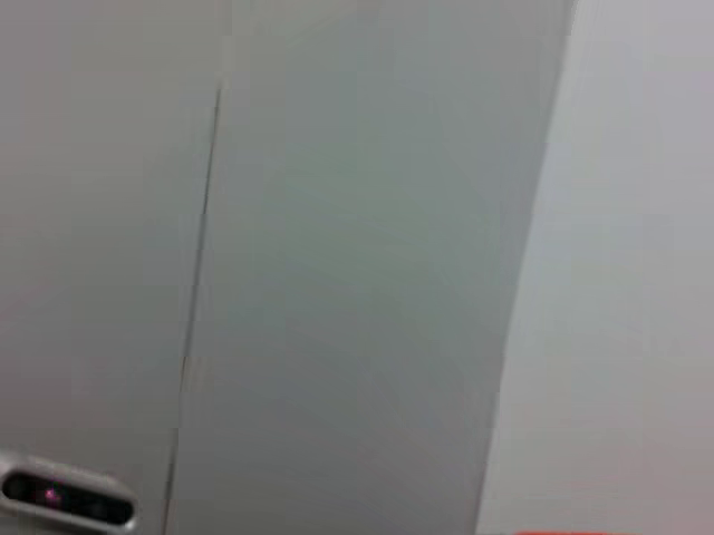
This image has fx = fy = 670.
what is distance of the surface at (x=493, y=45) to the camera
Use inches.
31.2 in.
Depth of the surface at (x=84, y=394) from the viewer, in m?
0.693 m.
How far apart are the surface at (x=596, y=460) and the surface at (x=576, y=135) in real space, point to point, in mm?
376 mm.
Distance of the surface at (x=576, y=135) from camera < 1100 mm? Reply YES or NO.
YES.
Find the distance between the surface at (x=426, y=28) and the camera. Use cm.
75.4 cm.
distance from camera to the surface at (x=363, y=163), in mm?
763 mm.
